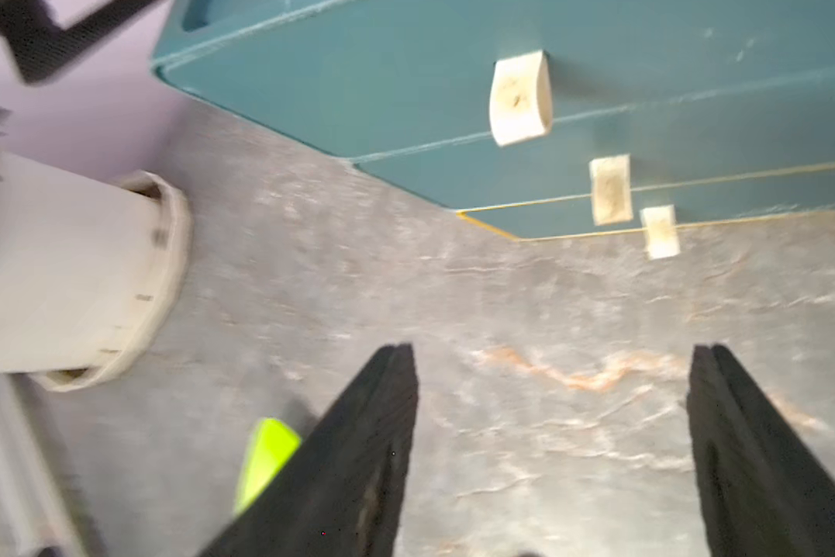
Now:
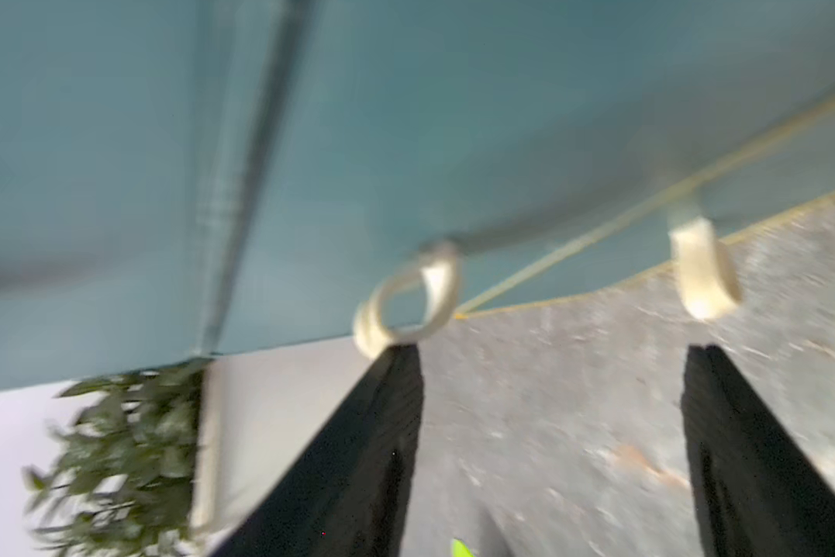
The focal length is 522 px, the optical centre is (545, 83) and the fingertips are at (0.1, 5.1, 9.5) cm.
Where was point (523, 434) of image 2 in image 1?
[382, 337]
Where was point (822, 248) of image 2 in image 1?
[697, 248]
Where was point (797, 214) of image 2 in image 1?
[690, 227]
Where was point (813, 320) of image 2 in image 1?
[679, 284]
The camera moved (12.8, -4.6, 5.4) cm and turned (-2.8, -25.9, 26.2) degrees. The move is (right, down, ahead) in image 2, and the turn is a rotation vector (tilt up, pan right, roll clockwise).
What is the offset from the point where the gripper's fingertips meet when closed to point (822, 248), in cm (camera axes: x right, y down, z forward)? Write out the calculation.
Same point in image 1: (697, 248)
Lens distortion: small
Corrected for the turn = (697, 248) rotated by (2.8, 25.9, -26.2) degrees = (1084, 95)
Disparity in x = 1084 - 822 = 262 px
Pixels from centre = 1084 - 545 = 539 px
Depth = (focal length × move right - pixels from centre × move ahead) / disparity = (522 × 12.8 - 539 × 5.4) / 262 = (6681.6 - 2910.6) / 262 = 3771 / 262 = 14.4 cm
Right of the camera ≈ 7.7 cm
Down from the camera ≈ 4.3 cm
Offset = (right, down, depth) - fingertips = (7.7, 4.3, 14.4) - (0.1, 5.1, 9.5) = (7.6, -0.8, 4.9) cm
Would closing now pinch that exact spot? no
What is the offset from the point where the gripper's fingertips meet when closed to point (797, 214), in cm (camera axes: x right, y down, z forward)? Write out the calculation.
Same point in image 1: (690, 227)
Lens distortion: small
Corrected for the turn = (690, 227) rotated by (2.8, 25.9, -26.2) degrees = (1059, 74)
Disparity in x = 1059 - 797 = 262 px
Pixels from centre = 1059 - 545 = 514 px
Depth = (focal length × move right - pixels from centre × move ahead) / disparity = (522 × 12.8 - 514 × 5.4) / 262 = (6681.6 - 2775.6) / 262 = 3906 / 262 = 14.9 cm
Right of the camera ≈ 7.2 cm
Down from the camera ≈ 3.5 cm
Offset = (right, down, depth) - fingertips = (7.2, 3.5, 14.9) - (0.1, 5.1, 9.5) = (7.1, -1.6, 5.4) cm
Would closing now pinch that exact spot? no
